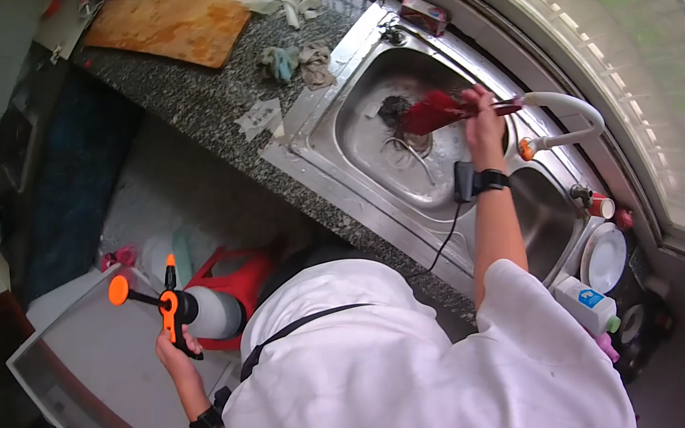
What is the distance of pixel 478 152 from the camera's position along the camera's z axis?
18.76 inches

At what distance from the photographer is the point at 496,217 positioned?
414mm

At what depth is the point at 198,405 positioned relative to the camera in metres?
0.354

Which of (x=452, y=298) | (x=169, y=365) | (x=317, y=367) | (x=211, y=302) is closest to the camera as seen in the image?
(x=317, y=367)

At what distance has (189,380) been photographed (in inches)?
14.47

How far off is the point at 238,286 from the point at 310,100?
2.495ft

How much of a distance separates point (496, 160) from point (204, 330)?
618mm

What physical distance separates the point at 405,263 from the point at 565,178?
0.500 meters

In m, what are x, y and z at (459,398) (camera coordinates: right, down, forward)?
(0.096, 0.146, 0.187)

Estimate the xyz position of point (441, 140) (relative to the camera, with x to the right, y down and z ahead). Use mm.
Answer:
(285, -216, 798)

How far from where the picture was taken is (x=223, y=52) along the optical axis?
1.904ft

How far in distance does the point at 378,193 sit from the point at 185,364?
1.677ft

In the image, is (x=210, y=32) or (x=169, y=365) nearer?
(x=169, y=365)

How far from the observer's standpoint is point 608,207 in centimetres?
53.1

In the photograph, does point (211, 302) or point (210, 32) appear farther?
point (210, 32)

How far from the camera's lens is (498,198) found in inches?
16.81

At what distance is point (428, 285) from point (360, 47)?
0.583 m

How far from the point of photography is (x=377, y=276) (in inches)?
19.22

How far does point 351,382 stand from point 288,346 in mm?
106

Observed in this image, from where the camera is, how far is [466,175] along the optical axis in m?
0.457

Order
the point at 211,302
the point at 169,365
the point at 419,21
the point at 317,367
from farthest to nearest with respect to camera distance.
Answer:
the point at 419,21, the point at 211,302, the point at 169,365, the point at 317,367

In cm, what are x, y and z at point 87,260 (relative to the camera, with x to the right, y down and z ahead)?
(-155.3, 23.4, 126.7)
